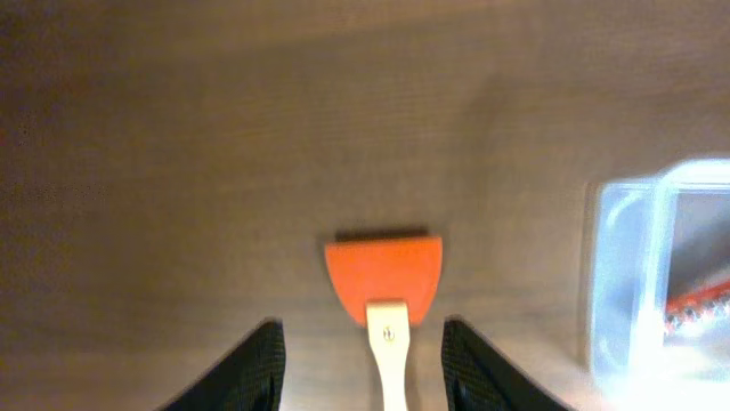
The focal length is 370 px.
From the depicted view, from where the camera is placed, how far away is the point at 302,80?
34.2 cm

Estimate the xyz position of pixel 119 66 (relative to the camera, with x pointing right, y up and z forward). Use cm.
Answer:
(-24.9, 14.1, 37.1)

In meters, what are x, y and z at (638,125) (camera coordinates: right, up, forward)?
(0.223, 0.067, 0.300)

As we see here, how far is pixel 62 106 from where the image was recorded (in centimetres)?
38.3

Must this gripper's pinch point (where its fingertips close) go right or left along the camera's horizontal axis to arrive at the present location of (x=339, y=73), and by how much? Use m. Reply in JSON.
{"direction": "left", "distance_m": 0.023}

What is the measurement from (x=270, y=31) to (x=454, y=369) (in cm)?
34.7

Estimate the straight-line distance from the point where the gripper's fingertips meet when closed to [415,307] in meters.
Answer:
0.247

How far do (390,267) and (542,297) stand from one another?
0.133 m

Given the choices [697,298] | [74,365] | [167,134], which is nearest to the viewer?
[697,298]

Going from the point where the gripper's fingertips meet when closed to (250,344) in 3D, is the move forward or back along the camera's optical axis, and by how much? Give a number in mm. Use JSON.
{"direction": "back", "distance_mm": 18}

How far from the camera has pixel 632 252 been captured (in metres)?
0.304

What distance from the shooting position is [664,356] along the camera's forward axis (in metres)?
0.303

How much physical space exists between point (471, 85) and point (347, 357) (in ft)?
0.886

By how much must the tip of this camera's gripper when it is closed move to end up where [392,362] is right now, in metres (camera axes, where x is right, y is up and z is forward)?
(0.025, -0.104, 0.231)

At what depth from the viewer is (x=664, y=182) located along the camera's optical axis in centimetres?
29.8

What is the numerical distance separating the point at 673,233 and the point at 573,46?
0.571 feet

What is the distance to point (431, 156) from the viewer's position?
12.88 inches

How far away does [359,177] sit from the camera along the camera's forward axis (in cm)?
33.8

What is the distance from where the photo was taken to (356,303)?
1.073 ft

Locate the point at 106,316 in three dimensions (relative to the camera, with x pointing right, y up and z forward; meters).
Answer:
(-0.271, -0.115, 0.383)

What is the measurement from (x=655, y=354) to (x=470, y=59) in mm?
291

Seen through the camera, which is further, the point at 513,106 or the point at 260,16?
the point at 260,16

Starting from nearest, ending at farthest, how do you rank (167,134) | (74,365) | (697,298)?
(697,298) → (167,134) → (74,365)

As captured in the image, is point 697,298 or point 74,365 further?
point 74,365

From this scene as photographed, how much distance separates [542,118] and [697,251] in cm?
16.4

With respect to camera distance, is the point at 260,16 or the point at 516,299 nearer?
the point at 516,299

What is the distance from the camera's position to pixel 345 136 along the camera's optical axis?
1.110ft
